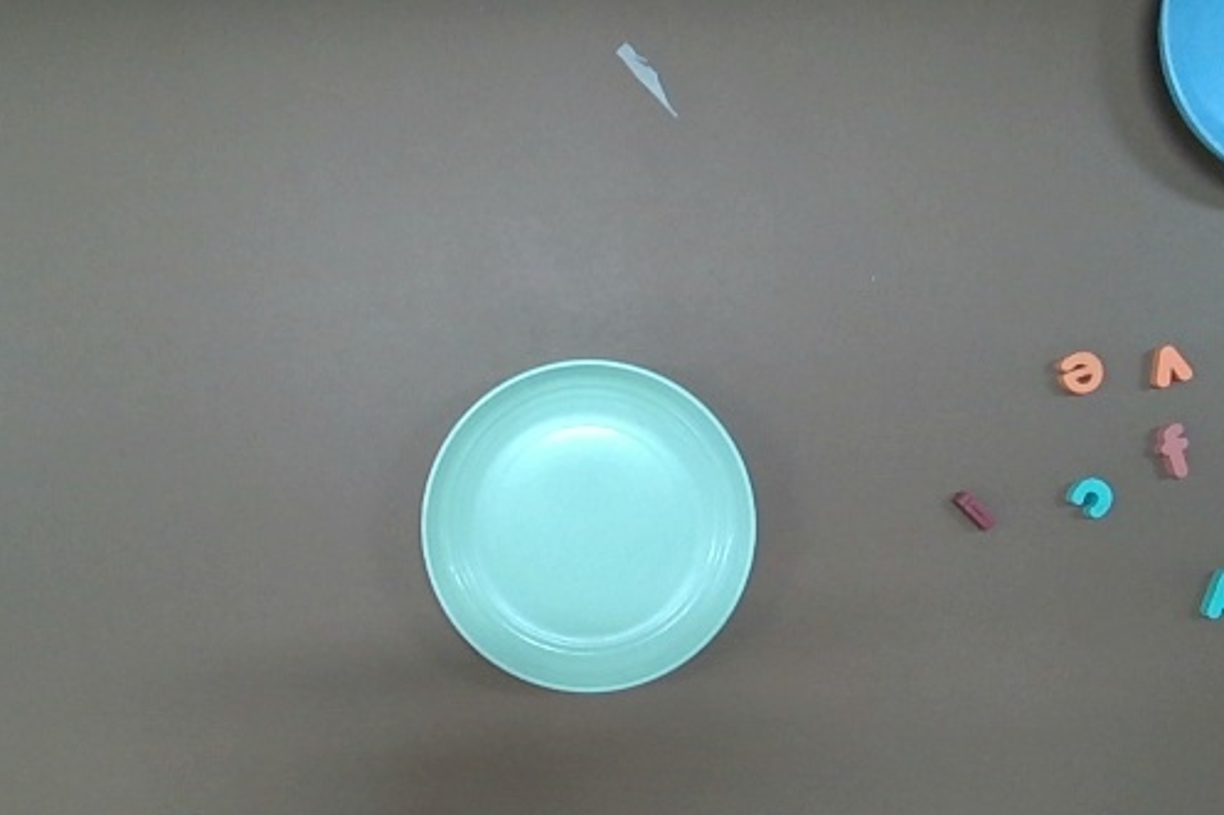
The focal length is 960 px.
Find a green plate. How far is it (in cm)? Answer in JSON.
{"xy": [592, 528], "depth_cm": 58.5}
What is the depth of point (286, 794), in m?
0.598
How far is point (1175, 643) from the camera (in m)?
0.598
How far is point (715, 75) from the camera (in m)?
0.575
